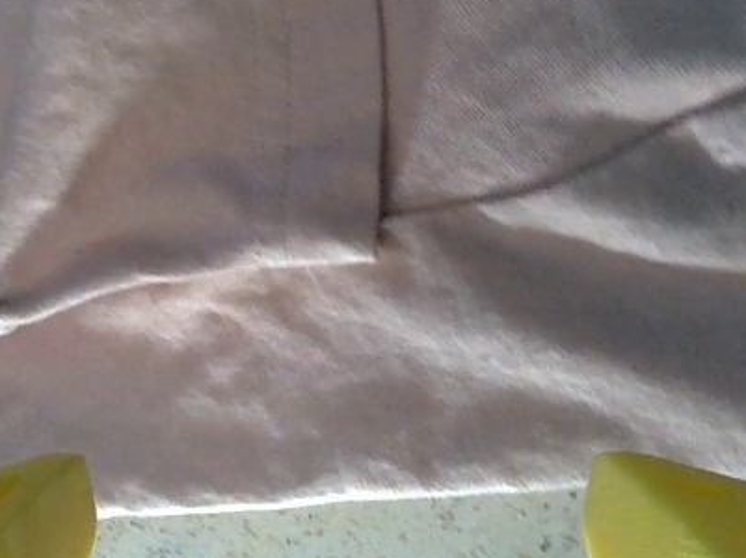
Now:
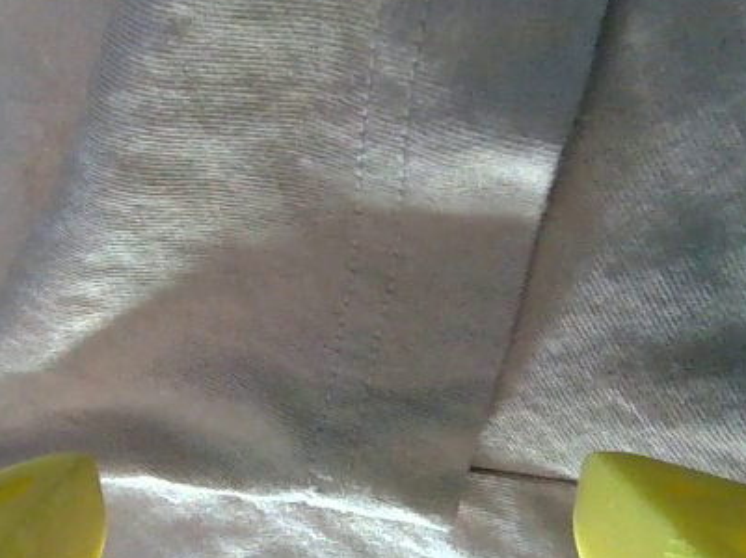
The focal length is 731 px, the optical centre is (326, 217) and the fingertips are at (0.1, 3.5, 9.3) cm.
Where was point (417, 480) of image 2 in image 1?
[336, 213]
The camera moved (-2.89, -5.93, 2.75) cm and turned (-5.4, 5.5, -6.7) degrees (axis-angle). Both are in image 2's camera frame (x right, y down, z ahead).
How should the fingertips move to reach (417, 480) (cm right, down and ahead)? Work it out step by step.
Same point in image 1: (336, 213)
Lens distortion: small
Without the rotation = (336, 213) rotated by (5.4, -5.5, 6.7) degrees = (270, 141)
Disparity in y = 141 - 480 = -339 px
Pixels from centre = 141 - 217 = -76 px
Depth = (focal length × move down - pixels from centre × move ahead) / disparity = (731 × (-5.93) - (-76) × 2.75) / (-339) = (-4334.83 - (-209)) / (-339) = -4125.83 / (-339) = 12.2 cm
Right of the camera = (x - centre x) × depth / focal length = (417 - 326) × 12.2 / 731 = 1.5 cm
Down from the camera = (y - centre y) × depth / focal length = (480 - 217) × 12.2 / 731 = 4.4 cm
From the fingertips = (right, down, depth) - fingertips = (1.5, 4.4, 12.2) - (0.1, 3.5, 9.3) = (1.4, 0.9, 2.9) cm
Between the fingers? no
